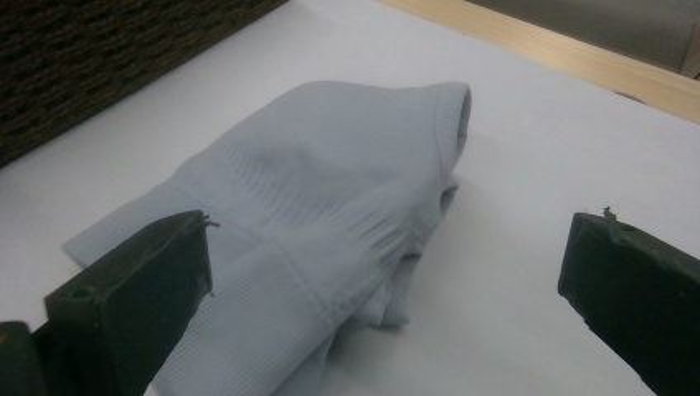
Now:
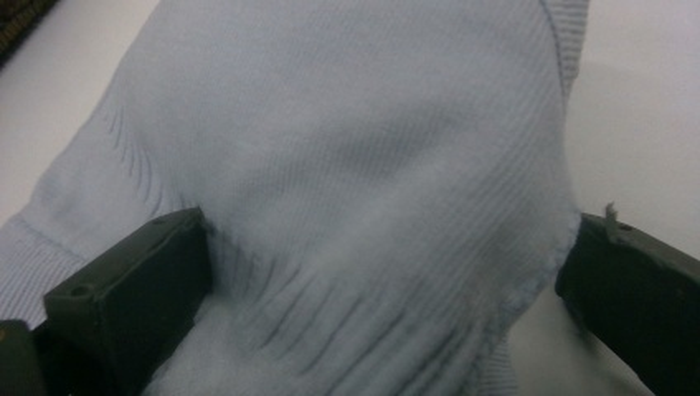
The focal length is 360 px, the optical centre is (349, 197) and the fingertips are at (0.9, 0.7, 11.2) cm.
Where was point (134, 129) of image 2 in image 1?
[240, 153]
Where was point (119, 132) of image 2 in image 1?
[231, 153]
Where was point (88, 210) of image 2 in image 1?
[210, 185]
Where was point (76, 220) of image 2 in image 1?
[203, 189]
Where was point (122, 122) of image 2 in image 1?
[233, 150]
